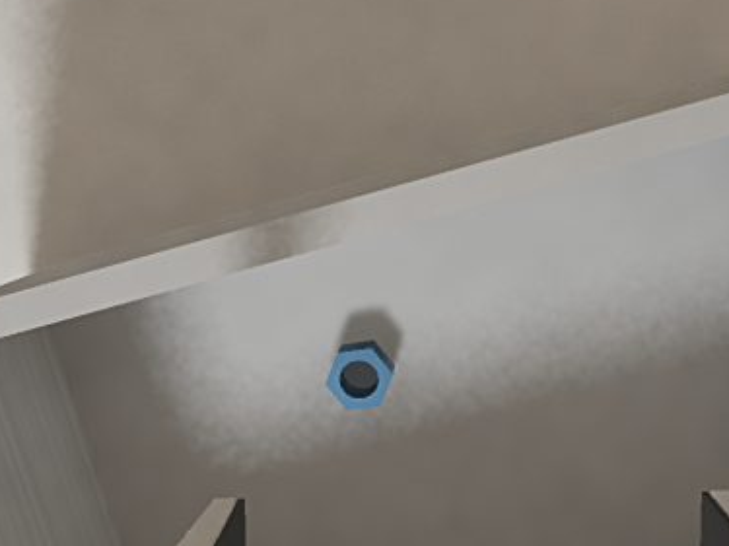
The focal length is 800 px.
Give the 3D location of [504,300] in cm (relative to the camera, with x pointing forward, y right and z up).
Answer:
(22.0, 3.9, -0.7)

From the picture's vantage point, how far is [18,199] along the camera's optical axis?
230 millimetres

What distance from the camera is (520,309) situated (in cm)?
22.0

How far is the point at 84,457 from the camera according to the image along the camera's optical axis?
0.235m

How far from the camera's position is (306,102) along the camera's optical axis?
21.8 centimetres

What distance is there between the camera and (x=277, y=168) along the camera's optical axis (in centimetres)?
22.2

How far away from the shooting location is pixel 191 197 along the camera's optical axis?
8.88 inches

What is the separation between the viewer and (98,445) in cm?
23.9

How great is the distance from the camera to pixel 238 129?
221 mm
